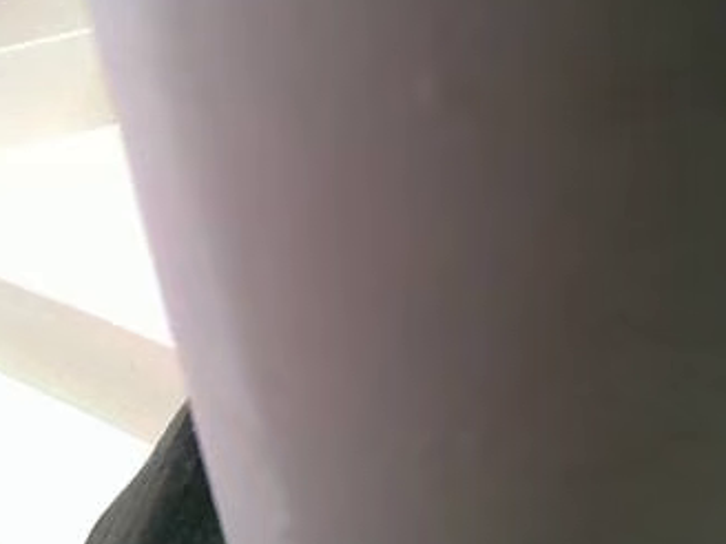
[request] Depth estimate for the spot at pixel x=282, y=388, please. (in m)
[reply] about 0.06 m
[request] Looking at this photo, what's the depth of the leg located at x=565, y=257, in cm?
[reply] about 5 cm
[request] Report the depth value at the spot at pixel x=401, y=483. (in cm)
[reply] about 6 cm
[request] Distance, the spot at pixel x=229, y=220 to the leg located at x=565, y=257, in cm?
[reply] about 2 cm
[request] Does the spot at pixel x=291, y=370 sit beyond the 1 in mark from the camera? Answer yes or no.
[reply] yes
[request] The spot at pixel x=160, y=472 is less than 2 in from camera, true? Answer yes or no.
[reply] no
